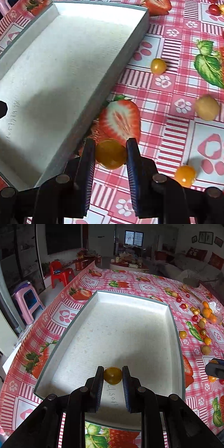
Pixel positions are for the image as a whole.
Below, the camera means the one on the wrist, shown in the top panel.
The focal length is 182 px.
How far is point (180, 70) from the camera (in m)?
0.220
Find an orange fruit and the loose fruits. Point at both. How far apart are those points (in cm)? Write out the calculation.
Orange fruit: at (110, 153), depth ≈ 11.2 cm
Loose fruits: at (207, 107), depth ≈ 16.5 cm
Difference across the image ≈ 10.3 cm
Depth difference = 16.5 - 11.2 = 5.3 cm
Straight-line distance = sqrt(difference across the image^2 + depth difference^2) = sqrt(10.3^2 + 5.3^2) = 11.6 cm
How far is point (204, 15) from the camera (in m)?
0.262
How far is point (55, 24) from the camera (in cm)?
33.4
